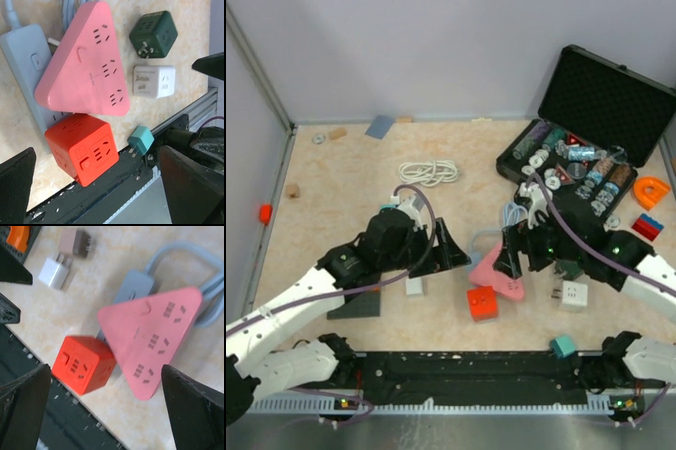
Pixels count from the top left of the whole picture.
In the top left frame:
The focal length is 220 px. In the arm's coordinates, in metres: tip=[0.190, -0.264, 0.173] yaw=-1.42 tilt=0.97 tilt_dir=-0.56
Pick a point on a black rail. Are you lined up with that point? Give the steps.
Black rail: at (83, 207)
Going straight down, the gripper lands at: (5, 119)
Error right in the picture ≈ 0.123 m
Error up in the picture ≈ -0.170 m
Picture right, in the arm's axes = (cos(yaw), sin(yaw)) = (cos(-1.42), sin(-1.42)) = (0.150, -0.989)
Picture up, in the arm's axes = (-sin(yaw), cos(yaw)) = (0.989, 0.150)
Move = error right × picture right + error up × picture up = 0.123 × (0.150, -0.989) + (-0.170) × (0.989, 0.150) = (-0.150, -0.147) m
New position = tip + move = (0.190, -0.264) + (-0.150, -0.147) = (0.040, -0.411) m
Distance to move = √((-0.150)² + (-0.147)²) = 0.210 m
Lined up (within 0.02 m)? 0.210 ≥ 0.02, so no
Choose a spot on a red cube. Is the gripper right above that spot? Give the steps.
Red cube: at (83, 146)
Going straight down, the gripper lands at: (5, 119)
Error right in the picture ≈ 0.049 m
Error up in the picture ≈ -0.024 m
Picture right, in the arm's axes = (cos(yaw), sin(yaw)) = (cos(-1.42), sin(-1.42)) = (0.150, -0.989)
Picture up, in the arm's axes = (-sin(yaw), cos(yaw)) = (0.989, 0.150)
Move = error right × picture right + error up × picture up = 0.049 × (0.150, -0.989) + (-0.024) × (0.989, 0.150) = (-0.016, -0.052) m
New position = tip + move = (0.190, -0.264) + (-0.016, -0.052) = (0.174, -0.316) m
Distance to move = √((-0.016)² + (-0.052)²) = 0.054 m
Lined up (within 0.02 m)? 0.054 ≥ 0.02, so no
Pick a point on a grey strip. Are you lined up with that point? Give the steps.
Grey strip: at (26, 61)
Going straight down, the gripper lands at: (5, 119)
Error right in the picture ≈ 0.015 m
Error up in the picture ≈ 0.066 m
Picture right, in the arm's axes = (cos(yaw), sin(yaw)) = (cos(-1.42), sin(-1.42)) = (0.150, -0.989)
Picture up, in the arm's axes = (-sin(yaw), cos(yaw)) = (0.989, 0.150)
Move = error right × picture right + error up × picture up = 0.015 × (0.150, -0.989) + 0.066 × (0.989, 0.150) = (0.068, -0.005) m
New position = tip + move = (0.190, -0.264) + (0.068, -0.005) = (0.258, -0.269) m
Distance to move = √(0.068² + (-0.005)²) = 0.068 m
Lined up (within 0.02 m)? 0.068 ≥ 0.02, so no
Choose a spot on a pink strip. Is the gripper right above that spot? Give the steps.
Pink strip: at (85, 66)
Going straight down, the gripper lands at: (5, 119)
Error right in the picture ≈ 0.068 m
Error up in the picture ≈ 0.062 m
Picture right, in the arm's axes = (cos(yaw), sin(yaw)) = (cos(-1.42), sin(-1.42)) = (0.150, -0.989)
Picture up, in the arm's axes = (-sin(yaw), cos(yaw)) = (0.989, 0.150)
Move = error right × picture right + error up × picture up = 0.068 × (0.150, -0.989) + 0.062 × (0.989, 0.150) = (0.072, -0.058) m
New position = tip + move = (0.190, -0.264) + (0.072, -0.058) = (0.262, -0.322) m
Distance to move = √(0.072² + (-0.058)²) = 0.092 m
Lined up (within 0.02 m)? 0.092 ≥ 0.02, so no
